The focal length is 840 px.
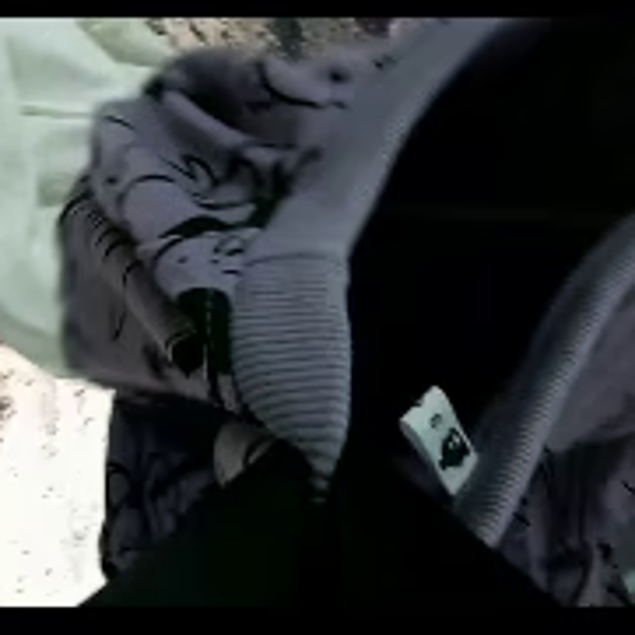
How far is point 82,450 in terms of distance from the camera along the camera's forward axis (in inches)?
19.33

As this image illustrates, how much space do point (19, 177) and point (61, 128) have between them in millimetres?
48

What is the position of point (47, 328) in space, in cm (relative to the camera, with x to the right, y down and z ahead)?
(-15.5, 0.6, 48.1)

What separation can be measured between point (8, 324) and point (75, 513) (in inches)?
4.53

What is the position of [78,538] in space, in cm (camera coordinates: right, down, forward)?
(-13.6, 12.7, 47.8)

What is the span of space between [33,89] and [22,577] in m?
0.289

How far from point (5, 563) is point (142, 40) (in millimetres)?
344

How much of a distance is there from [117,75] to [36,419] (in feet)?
0.750

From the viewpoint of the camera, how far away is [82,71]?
0.533 metres

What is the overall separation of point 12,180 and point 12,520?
197 mm

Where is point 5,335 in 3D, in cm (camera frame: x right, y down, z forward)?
(-17.6, 1.0, 47.3)

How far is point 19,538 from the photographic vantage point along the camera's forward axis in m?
0.469

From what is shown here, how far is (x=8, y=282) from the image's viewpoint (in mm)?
475

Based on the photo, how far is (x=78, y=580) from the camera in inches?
18.59

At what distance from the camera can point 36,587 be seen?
46.5 centimetres

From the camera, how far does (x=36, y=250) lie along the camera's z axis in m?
0.491

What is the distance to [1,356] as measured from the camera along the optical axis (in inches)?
19.22

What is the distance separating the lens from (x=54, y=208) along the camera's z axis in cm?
50.7
